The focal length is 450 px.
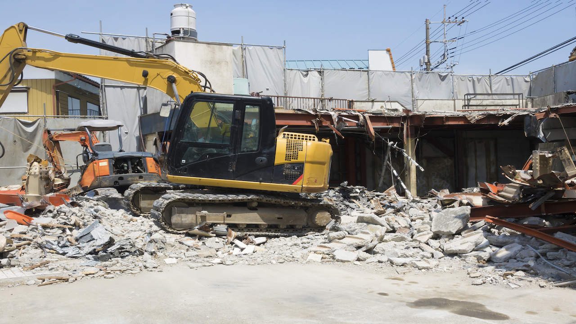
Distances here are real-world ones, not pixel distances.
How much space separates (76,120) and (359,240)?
15307 millimetres

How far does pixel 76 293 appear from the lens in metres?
4.94

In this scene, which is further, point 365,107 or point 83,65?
point 365,107

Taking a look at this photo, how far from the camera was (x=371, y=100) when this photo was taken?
76.2 feet

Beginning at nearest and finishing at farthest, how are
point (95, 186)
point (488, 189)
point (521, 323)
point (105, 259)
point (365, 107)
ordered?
1. point (521, 323)
2. point (105, 259)
3. point (488, 189)
4. point (95, 186)
5. point (365, 107)

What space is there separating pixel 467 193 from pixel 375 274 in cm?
702

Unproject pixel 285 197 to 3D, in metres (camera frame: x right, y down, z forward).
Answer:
(-0.04, 0.70, 8.79)

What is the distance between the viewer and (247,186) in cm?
827

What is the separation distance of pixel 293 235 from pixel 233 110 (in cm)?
271

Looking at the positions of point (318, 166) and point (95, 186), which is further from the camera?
point (95, 186)

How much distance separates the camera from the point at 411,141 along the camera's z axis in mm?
15891

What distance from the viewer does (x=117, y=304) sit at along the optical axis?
4566 millimetres

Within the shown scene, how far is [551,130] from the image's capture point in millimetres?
14742

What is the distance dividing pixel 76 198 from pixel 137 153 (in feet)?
6.34

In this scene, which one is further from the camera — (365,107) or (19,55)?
(365,107)

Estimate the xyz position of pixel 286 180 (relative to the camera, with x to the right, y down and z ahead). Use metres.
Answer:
(-0.03, 0.34, 8.38)

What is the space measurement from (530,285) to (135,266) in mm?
5212

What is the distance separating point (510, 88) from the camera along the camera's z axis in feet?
88.4

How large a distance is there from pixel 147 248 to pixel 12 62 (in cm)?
462

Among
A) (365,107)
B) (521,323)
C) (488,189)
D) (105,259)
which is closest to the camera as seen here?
(521,323)

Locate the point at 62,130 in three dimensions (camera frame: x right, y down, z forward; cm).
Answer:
(-672, -93, 1332)

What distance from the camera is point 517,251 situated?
6594 millimetres

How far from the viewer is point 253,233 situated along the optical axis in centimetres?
839
